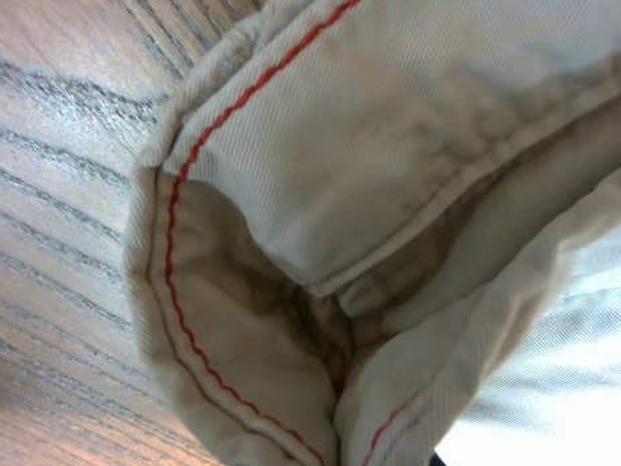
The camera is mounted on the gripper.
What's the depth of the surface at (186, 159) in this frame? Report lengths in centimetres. 7.4 centimetres
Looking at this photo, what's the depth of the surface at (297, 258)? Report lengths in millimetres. 83 millimetres
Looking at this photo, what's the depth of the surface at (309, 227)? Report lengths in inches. 3.1 inches
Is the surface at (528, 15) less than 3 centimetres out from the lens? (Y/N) N
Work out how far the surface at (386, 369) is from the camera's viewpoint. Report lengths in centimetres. 8.2 centimetres
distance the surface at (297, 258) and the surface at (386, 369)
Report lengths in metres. 0.027 metres
